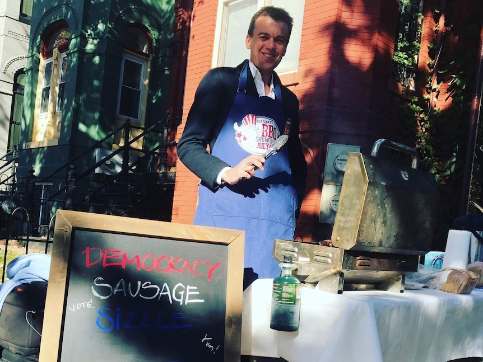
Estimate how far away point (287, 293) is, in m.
2.035
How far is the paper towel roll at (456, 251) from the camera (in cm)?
300.0
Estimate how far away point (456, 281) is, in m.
2.510
